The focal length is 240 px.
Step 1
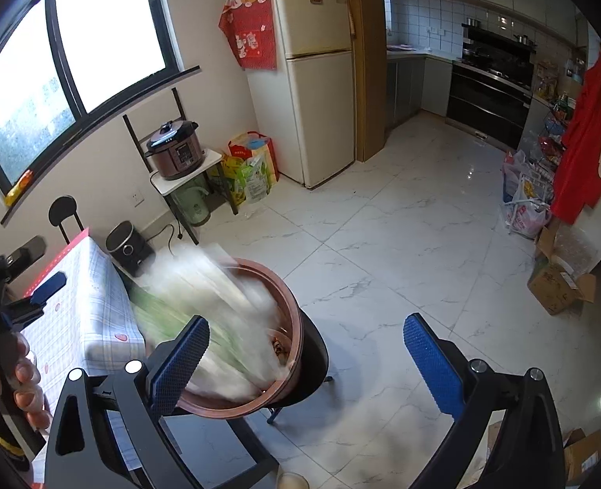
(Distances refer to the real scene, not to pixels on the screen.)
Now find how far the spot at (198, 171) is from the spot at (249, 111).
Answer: approximately 0.72 meters
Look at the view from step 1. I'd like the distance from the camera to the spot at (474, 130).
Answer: approximately 1.91 meters
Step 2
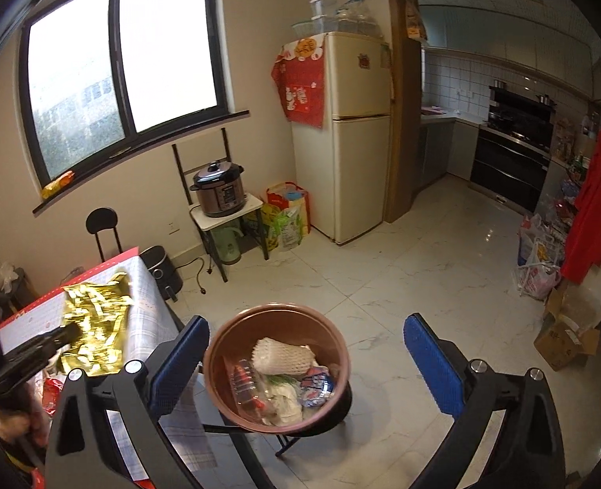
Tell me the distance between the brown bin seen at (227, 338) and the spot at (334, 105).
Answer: approximately 1.18 meters
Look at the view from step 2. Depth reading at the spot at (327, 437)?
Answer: approximately 0.75 meters
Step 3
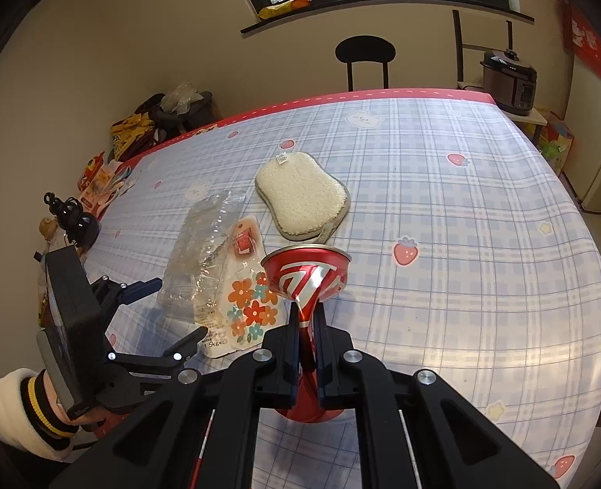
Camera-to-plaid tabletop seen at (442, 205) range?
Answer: approximately 0.23 meters
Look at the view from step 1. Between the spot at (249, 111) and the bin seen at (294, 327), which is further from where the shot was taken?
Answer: the spot at (249, 111)
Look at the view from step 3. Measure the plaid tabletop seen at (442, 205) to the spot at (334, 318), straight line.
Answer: approximately 0.17 meters
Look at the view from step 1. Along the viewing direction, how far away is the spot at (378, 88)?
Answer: approximately 1.37 meters
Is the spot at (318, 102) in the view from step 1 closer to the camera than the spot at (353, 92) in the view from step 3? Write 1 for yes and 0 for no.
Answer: 0
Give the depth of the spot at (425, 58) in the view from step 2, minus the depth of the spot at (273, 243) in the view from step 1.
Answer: 0.95 meters
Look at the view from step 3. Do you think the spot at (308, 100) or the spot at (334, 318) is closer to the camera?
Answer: the spot at (334, 318)
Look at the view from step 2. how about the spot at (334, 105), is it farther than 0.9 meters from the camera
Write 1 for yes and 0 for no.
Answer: 1
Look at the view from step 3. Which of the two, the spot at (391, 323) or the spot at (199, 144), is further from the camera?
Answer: the spot at (199, 144)
